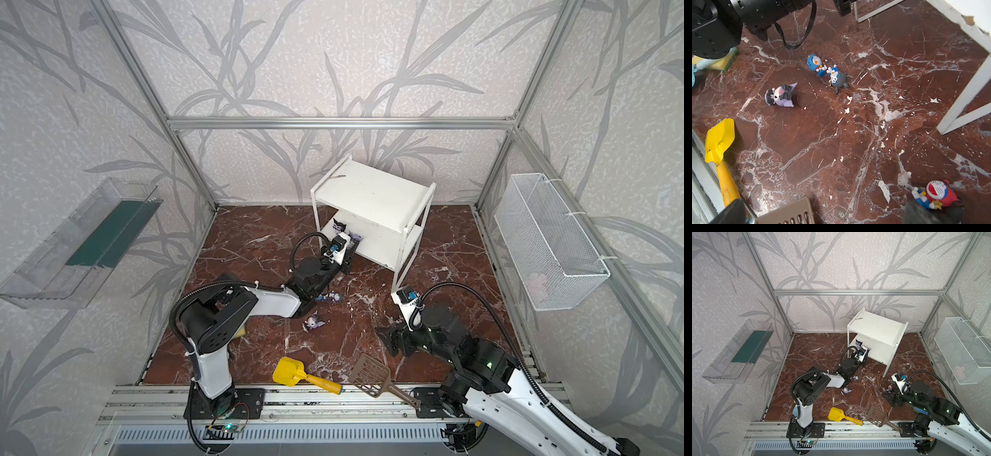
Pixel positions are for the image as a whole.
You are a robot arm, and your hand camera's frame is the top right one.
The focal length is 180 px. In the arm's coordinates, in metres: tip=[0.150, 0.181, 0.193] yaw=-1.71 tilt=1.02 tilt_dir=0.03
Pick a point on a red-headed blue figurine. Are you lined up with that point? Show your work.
Red-headed blue figurine: at (937, 193)
Going straight down, the gripper lands at: (857, 212)
Error right in the image ≈ 0.102 m
Error up in the image ≈ 0.017 m
Image right, in the arm's axes = (cos(yaw), sin(yaw)) = (cos(-1.71), sin(-1.71)) = (-0.139, -0.990)
Image up, in the arm's axes = (-sin(yaw), cos(yaw)) = (0.990, -0.139)
Move = error right × image right + error up × image up = 0.102 × (-0.139, -0.990) + 0.017 × (0.990, -0.139) = (0.003, -0.103) m
Goal = tip + move = (0.150, 0.181) + (0.003, -0.103) = (0.153, 0.078) m
Distance to move = √(0.003² + (-0.103)²) = 0.103 m
Lined up (within 0.02 m)? 0.103 ≥ 0.02, so no
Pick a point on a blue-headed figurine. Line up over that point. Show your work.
Blue-headed figurine: at (815, 62)
Going straight down, the gripper lands at: (857, 212)
Error right in the image ≈ -0.052 m
Error up in the image ≈ 0.250 m
Image right, in the arm's axes = (cos(yaw), sin(yaw)) = (cos(-1.71), sin(-1.71)) = (-0.139, -0.990)
Image up, in the arm's axes = (-sin(yaw), cos(yaw)) = (0.990, -0.139)
Move = error right × image right + error up × image up = -0.052 × (-0.139, -0.990) + 0.250 × (0.990, -0.139) = (0.255, 0.017) m
Goal = tip + move = (0.150, 0.181) + (0.255, 0.017) = (0.405, 0.198) m
Distance to move = √(0.255² + 0.017²) = 0.256 m
Lined up to begin with (within 0.02 m)? 0.256 ≥ 0.02, so no
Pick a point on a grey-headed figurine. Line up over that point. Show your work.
Grey-headed figurine: at (839, 79)
Going straight down, the gripper lands at: (857, 212)
Error right in the image ≈ -0.007 m
Error up in the image ≈ 0.201 m
Image right, in the arm's axes = (cos(yaw), sin(yaw)) = (cos(-1.71), sin(-1.71)) = (-0.139, -0.990)
Image up, in the arm's axes = (-sin(yaw), cos(yaw)) = (0.990, -0.139)
Move = error right × image right + error up × image up = -0.007 × (-0.139, -0.990) + 0.201 × (0.990, -0.139) = (0.200, -0.021) m
Goal = tip + move = (0.150, 0.181) + (0.200, -0.021) = (0.350, 0.160) m
Distance to move = √(0.200² + (-0.021)²) = 0.201 m
Lined up to begin with (within 0.02 m)? 0.201 ≥ 0.02, so no
